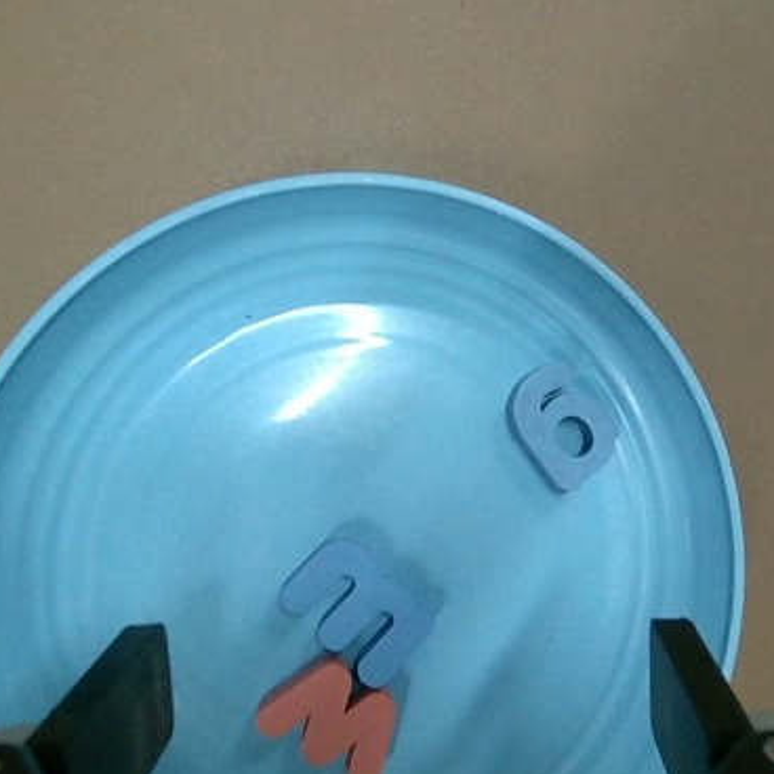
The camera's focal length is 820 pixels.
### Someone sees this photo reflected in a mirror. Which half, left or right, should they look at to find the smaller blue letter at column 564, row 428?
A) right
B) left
B

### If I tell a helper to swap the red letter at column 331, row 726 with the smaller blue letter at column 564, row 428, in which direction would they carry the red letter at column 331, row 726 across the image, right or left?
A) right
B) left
A

